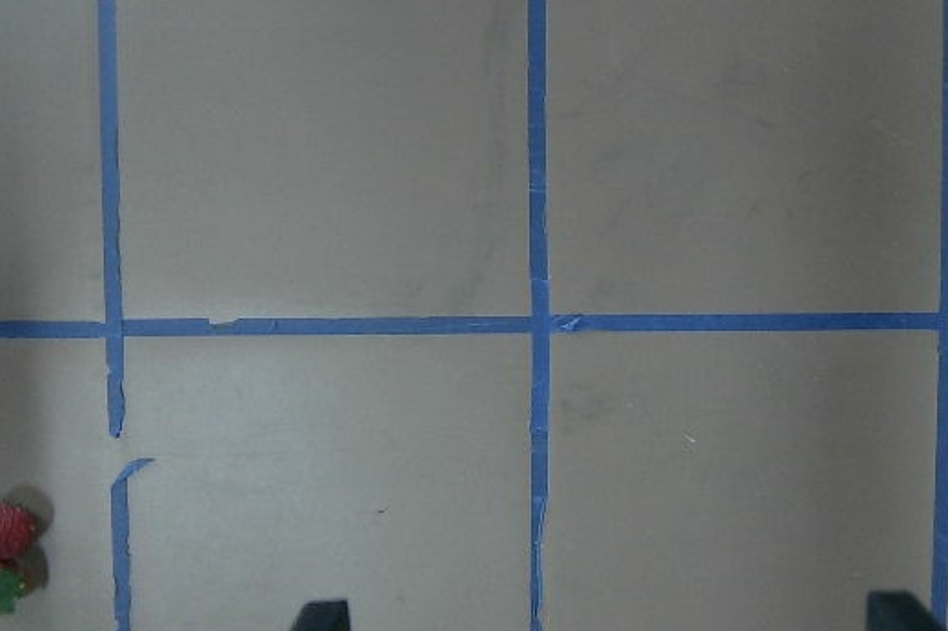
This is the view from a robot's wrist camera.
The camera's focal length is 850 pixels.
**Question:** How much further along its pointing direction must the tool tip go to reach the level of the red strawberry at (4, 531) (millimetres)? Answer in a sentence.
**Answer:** The fingertips would draw level with the red strawberry at (4, 531) after a forward move of 299 mm.

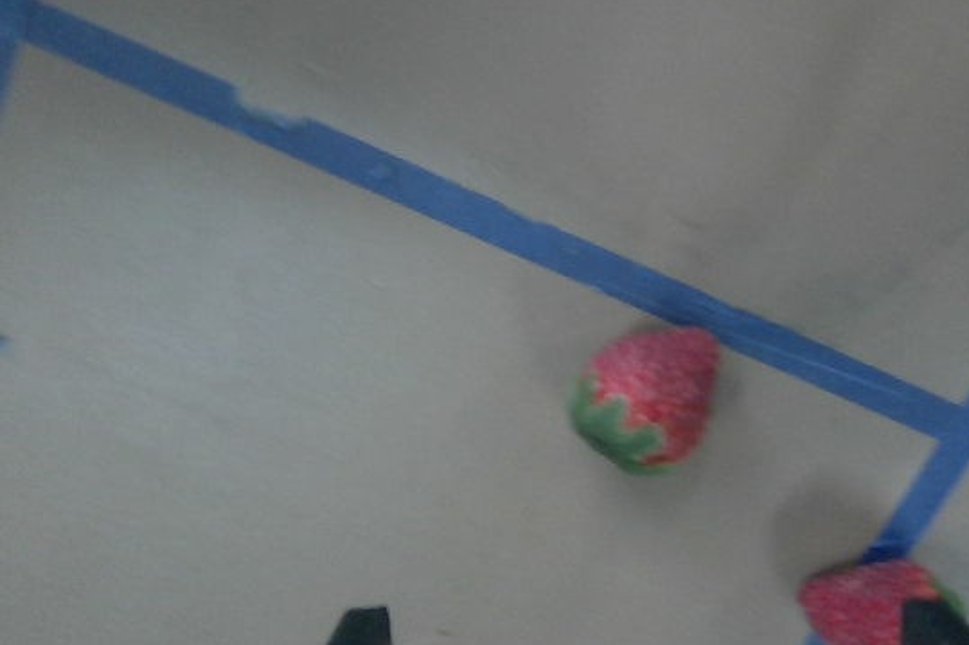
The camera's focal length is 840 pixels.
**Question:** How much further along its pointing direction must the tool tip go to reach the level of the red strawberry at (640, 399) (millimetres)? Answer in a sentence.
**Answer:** The fingertips would draw level with the red strawberry at (640, 399) after a forward move of 17 mm.

